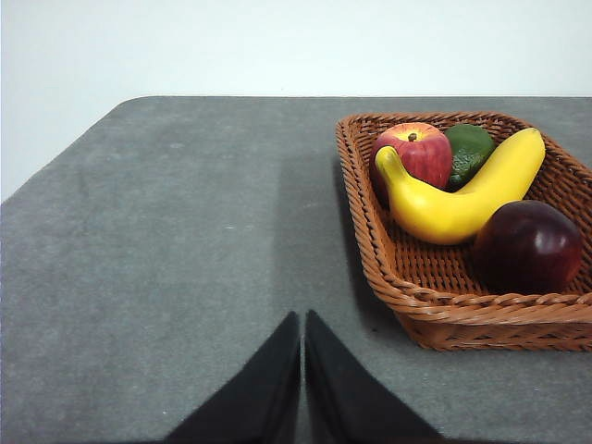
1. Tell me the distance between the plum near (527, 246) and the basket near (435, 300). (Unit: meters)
Around 0.085 m, point to point.
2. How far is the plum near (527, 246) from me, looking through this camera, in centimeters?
The depth is 25.4 cm.
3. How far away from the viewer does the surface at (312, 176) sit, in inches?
It's roughly 17.8 in from the lens.
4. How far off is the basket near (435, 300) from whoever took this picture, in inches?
About 8.3 in from the camera.
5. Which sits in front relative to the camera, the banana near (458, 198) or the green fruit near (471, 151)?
The banana is in front.
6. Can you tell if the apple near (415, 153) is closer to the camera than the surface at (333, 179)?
Yes
